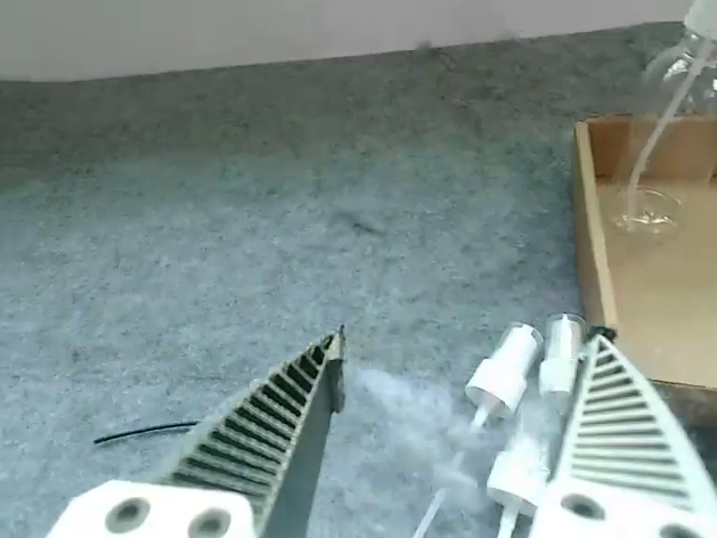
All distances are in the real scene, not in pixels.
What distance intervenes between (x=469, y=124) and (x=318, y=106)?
11.7 cm

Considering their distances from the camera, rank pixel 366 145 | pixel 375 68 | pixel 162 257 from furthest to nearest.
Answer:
pixel 375 68
pixel 366 145
pixel 162 257

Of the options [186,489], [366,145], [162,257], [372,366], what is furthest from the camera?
[366,145]

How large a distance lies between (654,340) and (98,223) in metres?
0.346

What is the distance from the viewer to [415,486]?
224 mm

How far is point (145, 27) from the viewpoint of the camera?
0.434 meters

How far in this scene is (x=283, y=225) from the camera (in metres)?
0.329

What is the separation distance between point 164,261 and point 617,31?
368 millimetres

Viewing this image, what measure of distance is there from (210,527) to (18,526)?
0.235 meters

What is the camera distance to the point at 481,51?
1.324 feet

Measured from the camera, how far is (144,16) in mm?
426

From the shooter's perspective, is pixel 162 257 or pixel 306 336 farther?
pixel 162 257

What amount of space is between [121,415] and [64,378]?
4.7cm

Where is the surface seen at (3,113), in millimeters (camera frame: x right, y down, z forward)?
(-320, -140, 464)

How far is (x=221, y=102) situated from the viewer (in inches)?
16.49

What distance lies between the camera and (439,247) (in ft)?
0.979

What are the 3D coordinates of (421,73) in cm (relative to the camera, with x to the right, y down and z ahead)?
(4.9, -15.1, 39.9)

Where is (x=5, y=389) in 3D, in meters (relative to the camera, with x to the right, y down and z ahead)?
(-0.199, 0.068, 0.290)

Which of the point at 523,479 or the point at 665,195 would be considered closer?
the point at 523,479

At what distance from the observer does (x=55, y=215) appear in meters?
0.370

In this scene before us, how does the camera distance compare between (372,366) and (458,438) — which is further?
(372,366)

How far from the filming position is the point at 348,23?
16.17 inches

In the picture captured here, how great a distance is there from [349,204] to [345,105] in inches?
4.05
